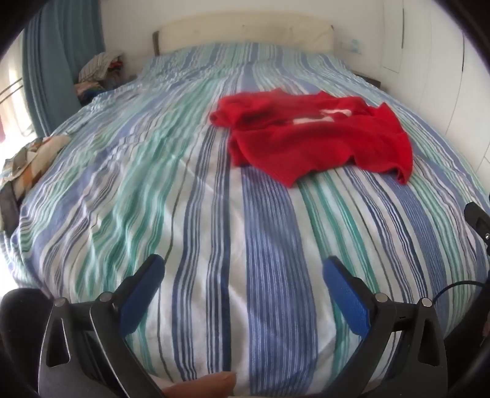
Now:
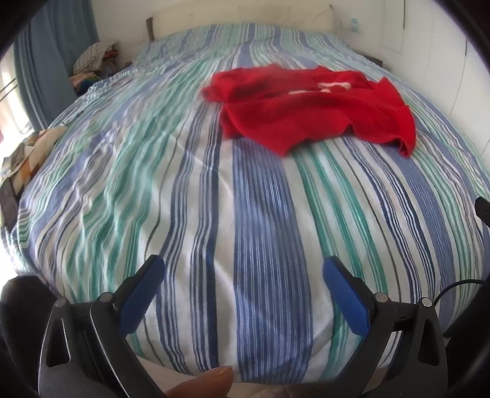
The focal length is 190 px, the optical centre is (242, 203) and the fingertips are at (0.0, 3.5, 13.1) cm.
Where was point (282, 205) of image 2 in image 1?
[290, 234]
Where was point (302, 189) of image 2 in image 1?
[308, 219]
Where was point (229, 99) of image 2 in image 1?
[237, 125]
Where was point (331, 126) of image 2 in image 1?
[334, 157]
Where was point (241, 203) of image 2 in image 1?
[252, 232]
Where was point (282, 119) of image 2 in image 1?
[288, 150]
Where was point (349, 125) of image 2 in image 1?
[351, 155]
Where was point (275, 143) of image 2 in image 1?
[282, 173]
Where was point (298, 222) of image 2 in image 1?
[304, 250]
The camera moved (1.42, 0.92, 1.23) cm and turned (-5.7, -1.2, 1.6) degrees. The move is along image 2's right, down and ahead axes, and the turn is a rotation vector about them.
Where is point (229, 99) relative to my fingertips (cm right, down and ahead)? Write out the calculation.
Same point in image 1: (237, 125)
Lens distortion: too large to triangulate
Depth ≈ 28.2 cm
Right of the camera ≈ -2.2 cm
Down from the camera ≈ -17.3 cm
Offset = (right, down, depth) − fingertips = (-2.2, -17.3, 28.2) − (0.0, 3.5, 13.1) = (-2.2, -20.8, 15.1) cm
Is that point where the fingertips would close? no
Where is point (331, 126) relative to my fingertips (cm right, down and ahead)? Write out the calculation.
Same point in image 1: (334, 157)
Lens distortion: too large to triangulate
Depth ≈ 21.5 cm
Right of the camera ≈ 11.7 cm
Down from the camera ≈ -10.1 cm
Offset = (right, down, depth) − fingertips = (11.7, -10.1, 21.5) − (0.0, 3.5, 13.1) = (11.7, -13.6, 8.4) cm
Is that point where the fingertips would close? no
